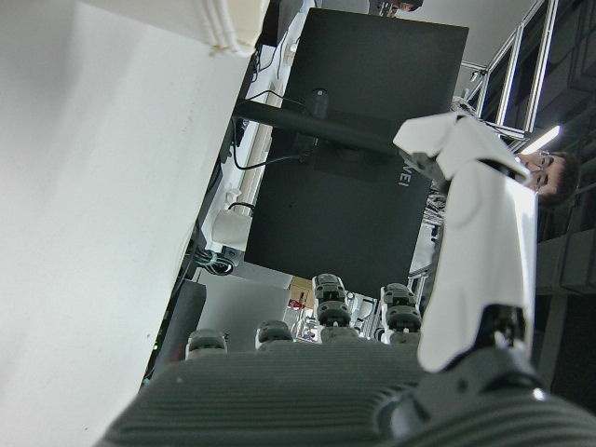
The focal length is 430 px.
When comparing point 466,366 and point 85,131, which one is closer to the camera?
point 466,366

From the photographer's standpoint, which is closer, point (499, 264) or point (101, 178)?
point (499, 264)

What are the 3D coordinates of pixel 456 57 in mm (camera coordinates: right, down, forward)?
(290, -312, 794)

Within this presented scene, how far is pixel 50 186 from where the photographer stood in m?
0.30

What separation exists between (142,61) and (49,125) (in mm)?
116

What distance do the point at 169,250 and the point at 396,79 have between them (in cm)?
53.3

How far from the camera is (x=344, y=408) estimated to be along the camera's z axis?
3.51 inches

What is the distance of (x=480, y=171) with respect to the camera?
9.7 cm

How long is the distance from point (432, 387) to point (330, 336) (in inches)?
4.51

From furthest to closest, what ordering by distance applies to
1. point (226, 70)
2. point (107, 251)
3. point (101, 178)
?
1. point (226, 70)
2. point (107, 251)
3. point (101, 178)

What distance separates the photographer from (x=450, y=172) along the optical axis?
10.5 centimetres

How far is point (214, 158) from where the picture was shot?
0.61m

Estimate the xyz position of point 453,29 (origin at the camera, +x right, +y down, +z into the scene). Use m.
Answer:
(0.287, -0.366, 0.800)

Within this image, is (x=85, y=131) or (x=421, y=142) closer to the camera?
(x=421, y=142)

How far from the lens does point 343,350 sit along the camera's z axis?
0.350 ft

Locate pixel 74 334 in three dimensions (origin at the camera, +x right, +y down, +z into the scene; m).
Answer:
(-0.197, 0.095, 0.379)

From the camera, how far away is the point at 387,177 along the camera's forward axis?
0.79 m

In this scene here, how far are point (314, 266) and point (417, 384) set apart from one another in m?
0.73

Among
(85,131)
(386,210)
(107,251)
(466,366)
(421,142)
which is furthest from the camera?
(386,210)

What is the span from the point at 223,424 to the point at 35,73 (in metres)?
0.26

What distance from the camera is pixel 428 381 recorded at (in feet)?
0.29

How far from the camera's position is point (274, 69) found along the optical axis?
1118 millimetres

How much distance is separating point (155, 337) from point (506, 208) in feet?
1.85
